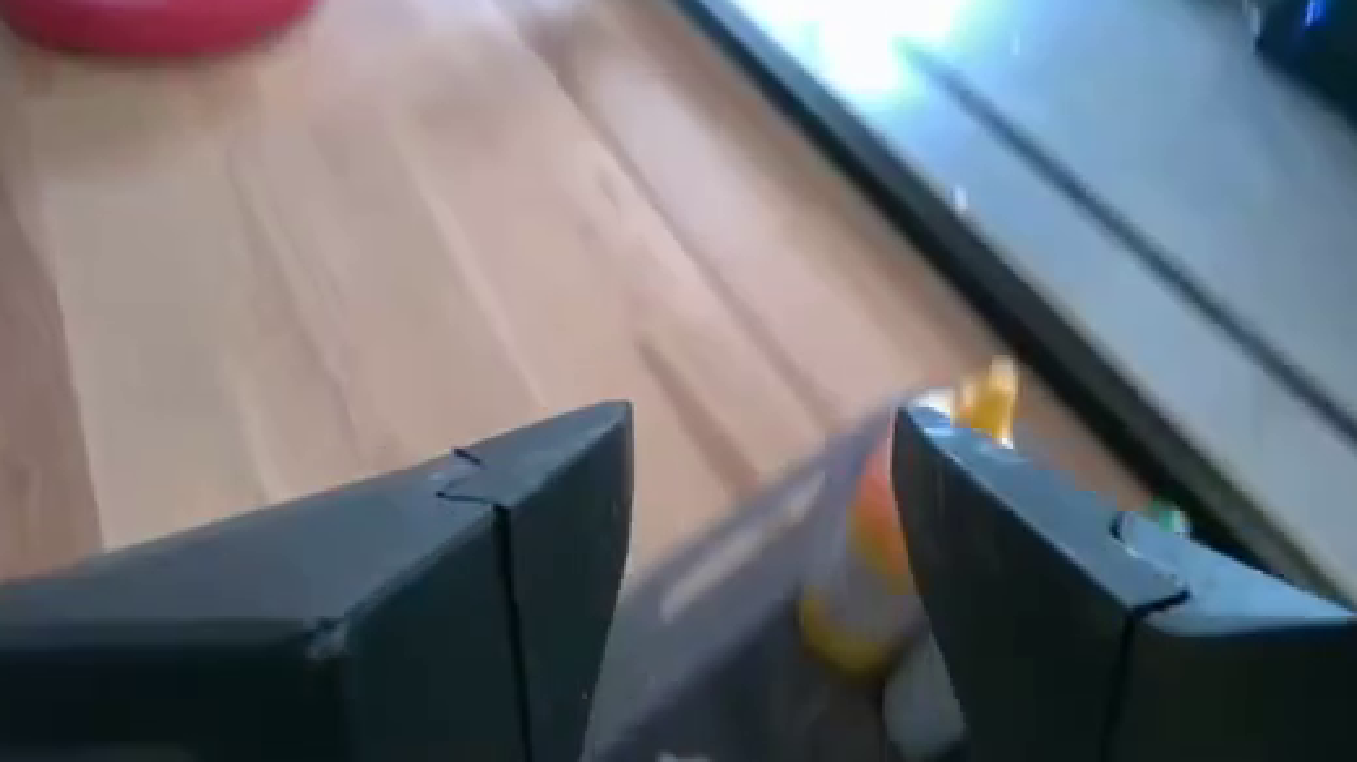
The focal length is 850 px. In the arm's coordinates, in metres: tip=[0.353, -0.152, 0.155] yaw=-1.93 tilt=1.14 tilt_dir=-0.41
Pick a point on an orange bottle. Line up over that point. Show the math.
Orange bottle: pixel (870, 562)
Where the gripper would land: below the picture
Gap right in the picture ≈ 0.046 m
Gap up in the picture ≈ 0.037 m
Picture right, in the arm's axes = (cos(yaw), sin(yaw)) = (cos(-1.93), sin(-1.93)) = (-0.352, -0.936)
Picture up, in the arm's axes = (-sin(yaw), cos(yaw)) = (0.936, -0.352)
Move = gap right × picture right + gap up × picture up = 0.046 × (-0.352, -0.936) + 0.037 × (0.936, -0.352) = (0.018, -0.056) m
Goal = tip + move = (0.353, -0.152) + (0.018, -0.056) = (0.371, -0.208) m
Distance to move = √(0.018² + (-0.056)²) = 0.059 m
Lined up to begin with (within 0.02 m)? 0.059 ≥ 0.02, so no
